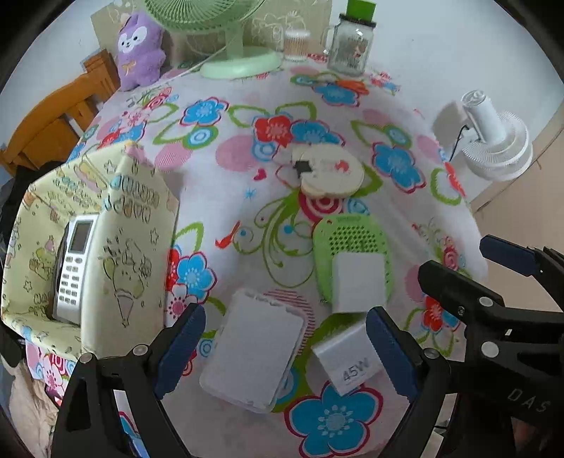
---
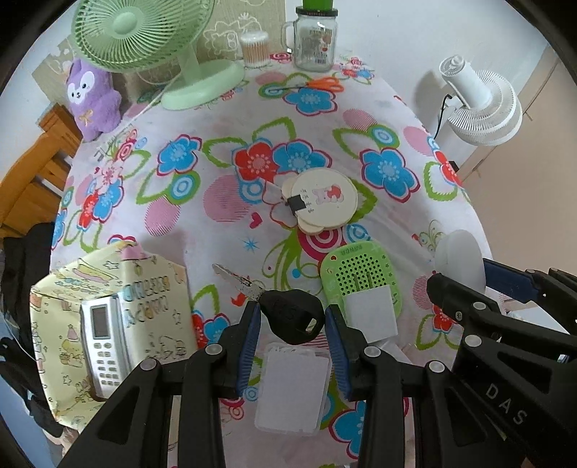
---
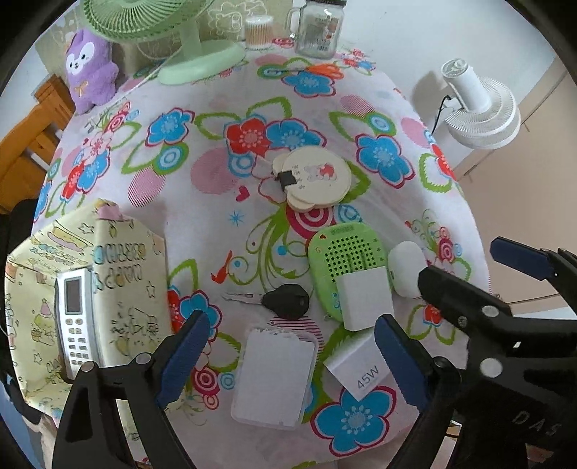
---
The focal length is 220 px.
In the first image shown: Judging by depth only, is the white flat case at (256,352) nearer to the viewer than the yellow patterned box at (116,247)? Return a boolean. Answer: False
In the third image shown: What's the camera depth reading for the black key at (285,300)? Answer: Approximately 18 cm.
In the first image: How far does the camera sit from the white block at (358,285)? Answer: Approximately 15 cm.
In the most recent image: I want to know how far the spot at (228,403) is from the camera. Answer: Approximately 16 cm.
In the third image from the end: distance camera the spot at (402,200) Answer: Approximately 22 cm.
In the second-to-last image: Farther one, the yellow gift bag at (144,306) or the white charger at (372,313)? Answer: The white charger.
